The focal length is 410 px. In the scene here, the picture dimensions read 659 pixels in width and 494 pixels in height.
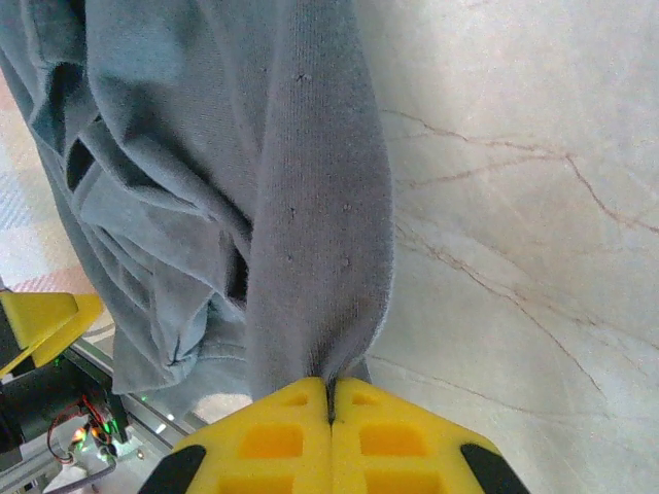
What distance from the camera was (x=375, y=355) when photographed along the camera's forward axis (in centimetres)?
13.7

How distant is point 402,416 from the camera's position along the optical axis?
72 millimetres

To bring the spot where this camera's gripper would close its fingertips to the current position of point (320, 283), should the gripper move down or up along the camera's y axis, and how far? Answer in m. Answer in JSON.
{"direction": "up", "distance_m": 0.026}

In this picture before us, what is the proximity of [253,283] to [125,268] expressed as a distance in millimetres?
128

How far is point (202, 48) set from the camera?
12.7 centimetres

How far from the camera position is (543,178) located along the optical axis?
0.087 m

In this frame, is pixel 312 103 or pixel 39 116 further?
pixel 39 116

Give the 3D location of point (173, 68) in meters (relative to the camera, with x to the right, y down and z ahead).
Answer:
(-0.050, -0.060, 0.133)

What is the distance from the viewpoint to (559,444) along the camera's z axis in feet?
0.342

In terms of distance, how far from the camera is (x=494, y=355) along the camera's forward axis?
0.356 ft

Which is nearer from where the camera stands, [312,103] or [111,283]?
[312,103]

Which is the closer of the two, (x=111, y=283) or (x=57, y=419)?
(x=111, y=283)

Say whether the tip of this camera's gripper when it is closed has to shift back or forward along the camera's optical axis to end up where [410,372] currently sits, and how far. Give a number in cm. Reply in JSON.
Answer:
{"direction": "forward", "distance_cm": 3.7}

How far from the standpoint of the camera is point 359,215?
104 mm

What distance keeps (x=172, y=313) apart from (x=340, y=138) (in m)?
0.120

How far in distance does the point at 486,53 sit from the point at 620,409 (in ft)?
0.282

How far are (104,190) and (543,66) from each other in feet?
0.546

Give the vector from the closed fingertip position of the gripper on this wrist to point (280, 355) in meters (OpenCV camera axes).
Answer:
(-0.014, -0.004, 0.024)

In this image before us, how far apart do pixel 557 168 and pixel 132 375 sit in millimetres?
251

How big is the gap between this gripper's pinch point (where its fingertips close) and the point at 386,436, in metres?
0.023

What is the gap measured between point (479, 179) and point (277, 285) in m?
0.060

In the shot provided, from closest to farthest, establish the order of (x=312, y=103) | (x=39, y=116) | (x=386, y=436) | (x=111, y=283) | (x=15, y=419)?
(x=386, y=436)
(x=312, y=103)
(x=39, y=116)
(x=111, y=283)
(x=15, y=419)

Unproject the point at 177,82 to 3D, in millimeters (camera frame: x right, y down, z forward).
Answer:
(-49, -55, 135)

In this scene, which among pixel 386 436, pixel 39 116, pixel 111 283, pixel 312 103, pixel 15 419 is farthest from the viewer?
pixel 15 419

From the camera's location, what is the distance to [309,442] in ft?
0.215

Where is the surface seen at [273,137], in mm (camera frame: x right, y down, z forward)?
(-13, -29, 106)

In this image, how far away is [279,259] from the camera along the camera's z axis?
113 millimetres
